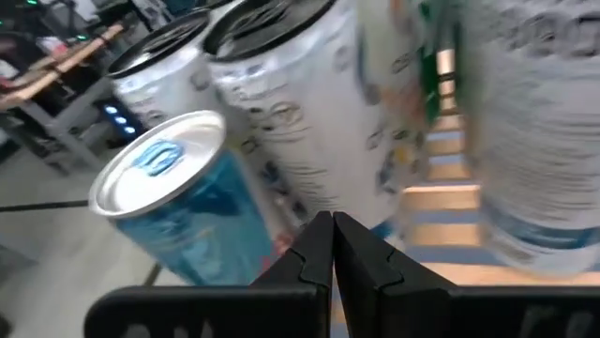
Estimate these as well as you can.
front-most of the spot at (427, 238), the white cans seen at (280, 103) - The white cans seen at (280, 103).
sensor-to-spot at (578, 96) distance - 84 millimetres.
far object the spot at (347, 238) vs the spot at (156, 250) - The spot at (156, 250).
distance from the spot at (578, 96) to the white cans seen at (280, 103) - 85 millimetres.
